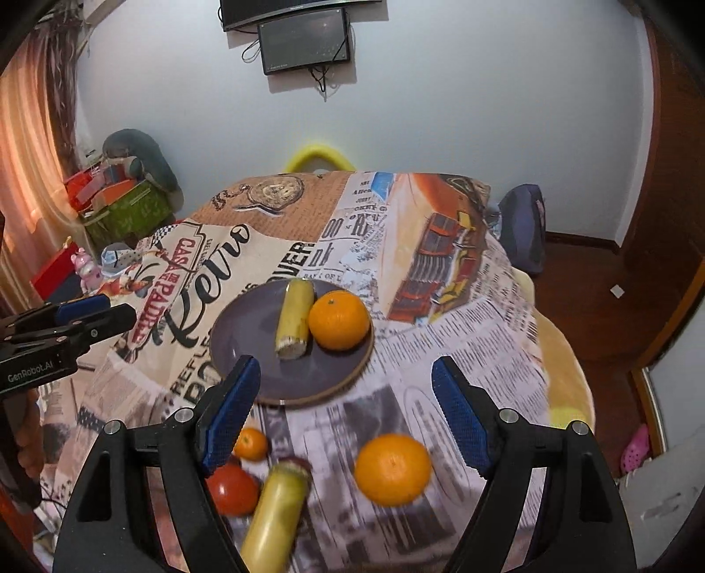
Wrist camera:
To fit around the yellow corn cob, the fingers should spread 0.034 m.
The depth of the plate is 0.327 m.
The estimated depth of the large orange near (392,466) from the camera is 0.173 m.
